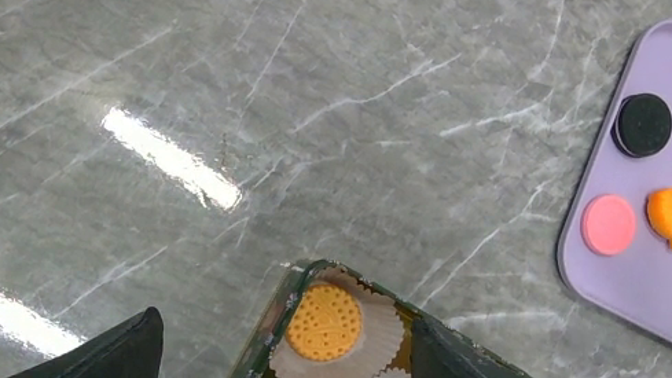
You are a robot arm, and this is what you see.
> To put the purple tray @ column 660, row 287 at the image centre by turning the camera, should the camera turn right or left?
Right
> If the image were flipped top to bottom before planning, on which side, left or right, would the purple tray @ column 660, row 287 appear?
Right
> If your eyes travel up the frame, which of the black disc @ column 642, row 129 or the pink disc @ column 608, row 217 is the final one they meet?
The black disc
